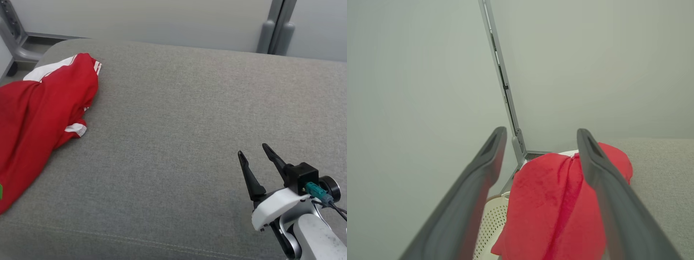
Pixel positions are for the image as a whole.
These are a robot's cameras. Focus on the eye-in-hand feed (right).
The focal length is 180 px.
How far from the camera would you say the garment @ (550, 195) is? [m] approximately 0.270 m
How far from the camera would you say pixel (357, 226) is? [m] approximately 0.367 m
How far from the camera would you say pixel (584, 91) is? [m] approximately 0.790 m
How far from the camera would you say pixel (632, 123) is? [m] approximately 0.763 m
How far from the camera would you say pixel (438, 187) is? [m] approximately 0.537 m
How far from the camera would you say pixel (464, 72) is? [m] approximately 0.633 m
